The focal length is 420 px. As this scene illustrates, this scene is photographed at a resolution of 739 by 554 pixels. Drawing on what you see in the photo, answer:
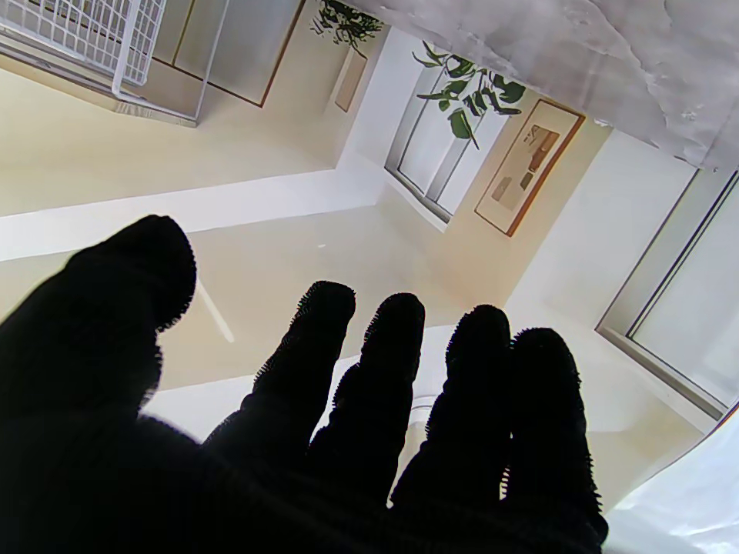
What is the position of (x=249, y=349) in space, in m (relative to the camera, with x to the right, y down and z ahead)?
(-0.157, 0.094, 0.530)

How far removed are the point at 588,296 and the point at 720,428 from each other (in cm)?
21.1

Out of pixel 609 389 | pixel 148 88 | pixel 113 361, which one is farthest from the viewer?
pixel 609 389

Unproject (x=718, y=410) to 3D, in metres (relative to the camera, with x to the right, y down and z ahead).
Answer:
(0.413, 0.159, 0.536)

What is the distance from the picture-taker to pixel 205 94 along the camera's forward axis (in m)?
0.468

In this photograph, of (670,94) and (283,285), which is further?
(283,285)

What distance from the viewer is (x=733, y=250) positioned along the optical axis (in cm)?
52.1

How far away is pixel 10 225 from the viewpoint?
45.9 cm

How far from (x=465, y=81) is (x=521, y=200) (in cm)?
16.7

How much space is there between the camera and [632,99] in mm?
426

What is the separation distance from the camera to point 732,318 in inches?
20.57

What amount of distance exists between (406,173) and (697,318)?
38.7 cm

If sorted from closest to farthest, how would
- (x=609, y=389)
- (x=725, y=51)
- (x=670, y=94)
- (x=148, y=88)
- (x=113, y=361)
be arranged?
(x=113, y=361), (x=725, y=51), (x=670, y=94), (x=148, y=88), (x=609, y=389)

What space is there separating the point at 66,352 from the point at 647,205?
2.076ft

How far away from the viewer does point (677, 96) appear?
1.258 ft

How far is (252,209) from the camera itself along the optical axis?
0.501 m

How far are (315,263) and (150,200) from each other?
211 mm

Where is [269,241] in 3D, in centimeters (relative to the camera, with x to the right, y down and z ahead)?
(-12.4, -4.3, 51.1)

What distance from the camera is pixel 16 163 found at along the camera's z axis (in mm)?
453

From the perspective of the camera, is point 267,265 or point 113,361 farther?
point 267,265

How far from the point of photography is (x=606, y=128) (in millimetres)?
558

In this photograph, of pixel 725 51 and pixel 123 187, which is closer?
pixel 725 51

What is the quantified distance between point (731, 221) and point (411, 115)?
0.388 meters
